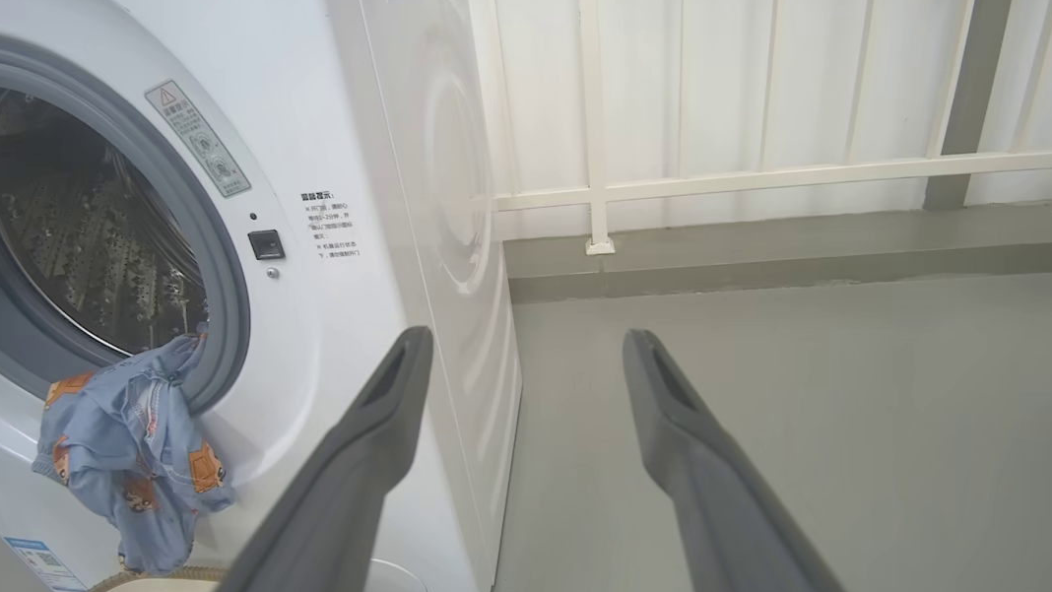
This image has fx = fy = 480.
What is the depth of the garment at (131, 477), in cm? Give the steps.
True size ≈ 19.2 cm
Opposite edges: (112, 365), (148, 572)
Size in the image = √((148 - 112)² + (572 - 365)²) = 210 px
Distance = focal length · true size / size in the image = 480 · 19.2 / 210 = 43.9 cm
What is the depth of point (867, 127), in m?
1.133
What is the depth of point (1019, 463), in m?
0.620
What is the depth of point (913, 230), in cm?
114.5
